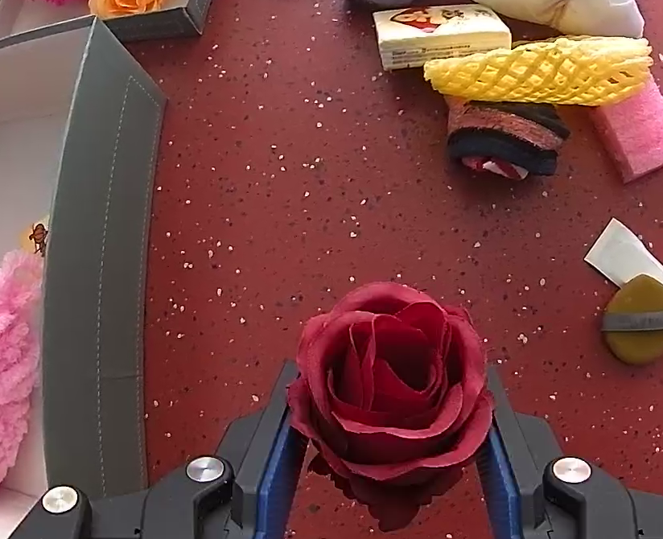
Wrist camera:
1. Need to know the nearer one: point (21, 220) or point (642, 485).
point (642, 485)
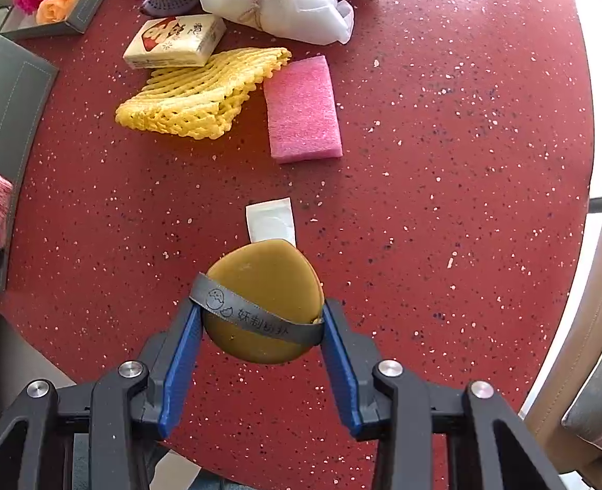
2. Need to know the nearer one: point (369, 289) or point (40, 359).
point (369, 289)
